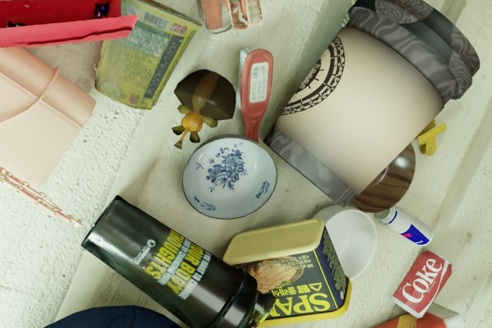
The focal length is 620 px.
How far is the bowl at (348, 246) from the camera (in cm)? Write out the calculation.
Endpoints: (325, 207), (362, 272)
True size ≈ 10.3 cm
Size in the image = √((362 − 325)² + (272 − 207)²) = 75 px
Distance = focal length × true size / size in the image = 620 × 10.3 / 75 = 85.1 cm
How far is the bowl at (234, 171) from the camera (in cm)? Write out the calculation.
Endpoints: (182, 176), (277, 176)
True size ≈ 11.5 cm
Size in the image = 277 − 182 = 95 px
Distance = focal length × true size / size in the image = 620 × 11.5 / 95 = 75.1 cm
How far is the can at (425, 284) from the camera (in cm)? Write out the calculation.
Endpoints: (440, 256), (405, 310)
True size ≈ 9.8 cm
Size in the image = √((440 − 405)² + (310 − 256)²) = 64 px
Distance = focal length × true size / size in the image = 620 × 9.8 / 64 = 94.9 cm
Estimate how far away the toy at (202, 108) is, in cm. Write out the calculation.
Endpoints: (198, 69), (198, 142)
True size ≈ 8.5 cm
Size in the image = 142 − 69 = 73 px
Distance = focal length × true size / size in the image = 620 × 8.5 / 73 = 72.2 cm
